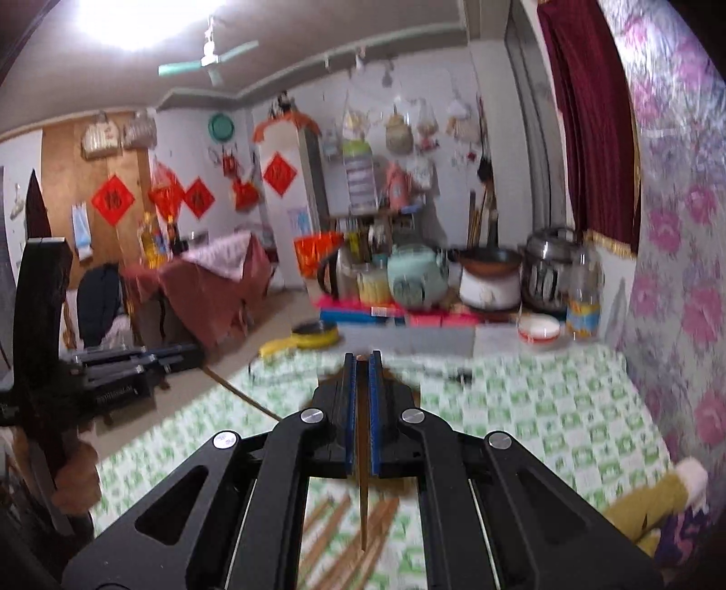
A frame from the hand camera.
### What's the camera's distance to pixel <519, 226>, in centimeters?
Approximately 195.7 centimeters.

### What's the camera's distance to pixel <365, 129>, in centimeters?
Approximately 229.0 centimeters.

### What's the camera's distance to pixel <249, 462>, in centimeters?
Approximately 6.2 centimeters.

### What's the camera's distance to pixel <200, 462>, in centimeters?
Approximately 5.3 centimeters.

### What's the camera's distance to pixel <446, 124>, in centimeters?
Approximately 201.2 centimeters.

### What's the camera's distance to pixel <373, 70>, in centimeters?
Approximately 202.1 centimeters.

